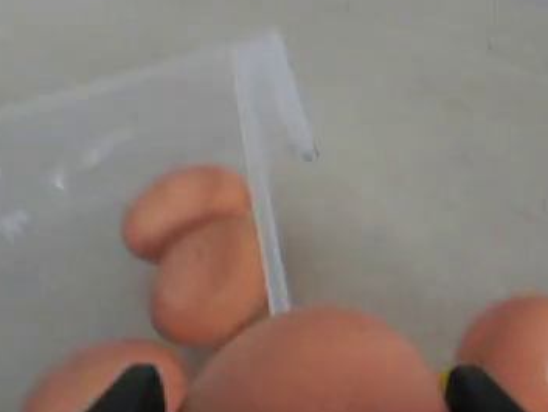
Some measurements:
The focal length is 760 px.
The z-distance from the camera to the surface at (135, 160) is 41 cm.
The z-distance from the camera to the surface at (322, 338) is 10 cm.
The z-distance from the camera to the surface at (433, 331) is 30 cm.
